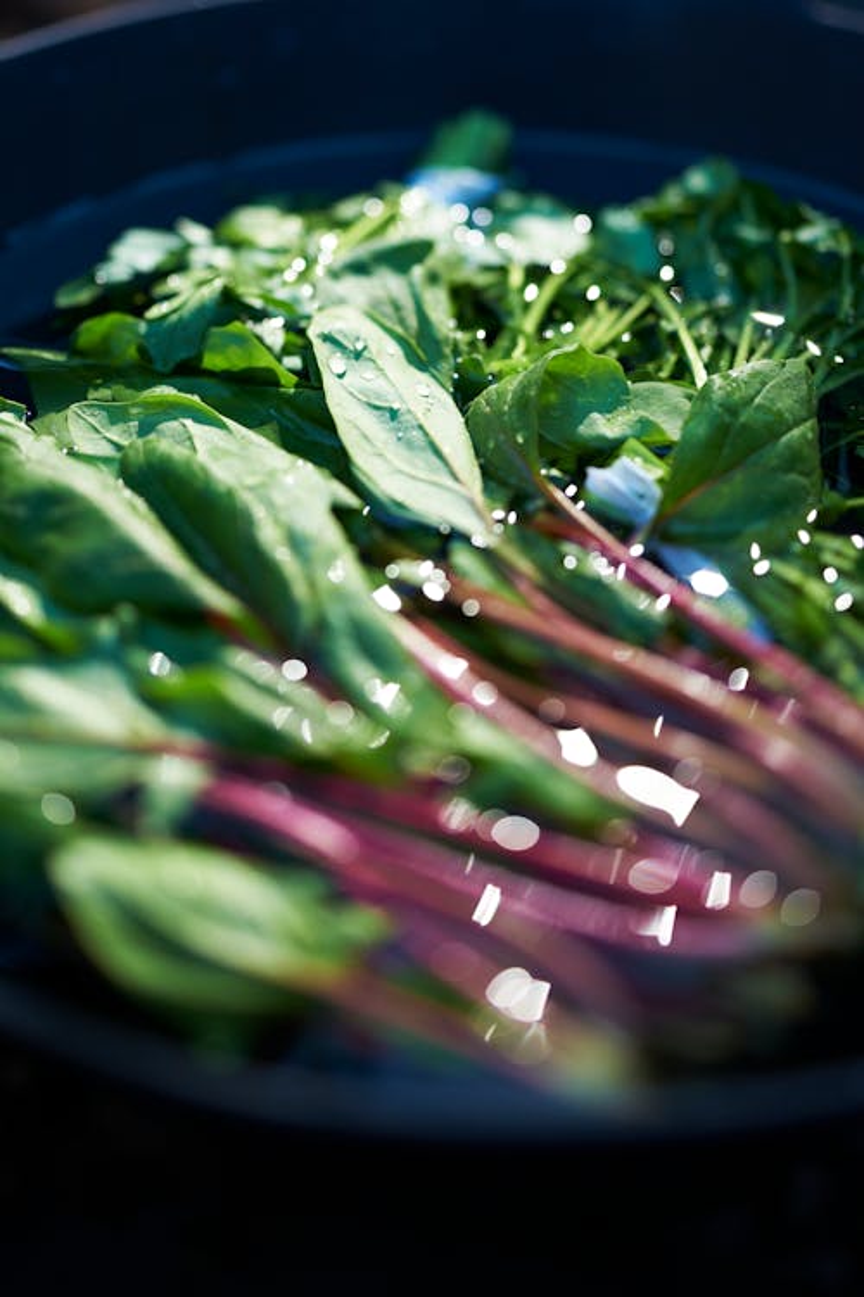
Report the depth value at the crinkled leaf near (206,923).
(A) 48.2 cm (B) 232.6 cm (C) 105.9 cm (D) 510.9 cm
(A)
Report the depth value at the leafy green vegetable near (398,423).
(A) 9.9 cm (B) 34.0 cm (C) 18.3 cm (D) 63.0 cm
(D)
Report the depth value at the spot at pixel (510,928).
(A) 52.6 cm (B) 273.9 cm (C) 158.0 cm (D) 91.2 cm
(A)
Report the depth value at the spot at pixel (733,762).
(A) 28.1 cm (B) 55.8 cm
(B)
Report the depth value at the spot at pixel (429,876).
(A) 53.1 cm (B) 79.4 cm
(A)
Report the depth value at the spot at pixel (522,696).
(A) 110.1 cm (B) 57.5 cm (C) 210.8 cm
(B)
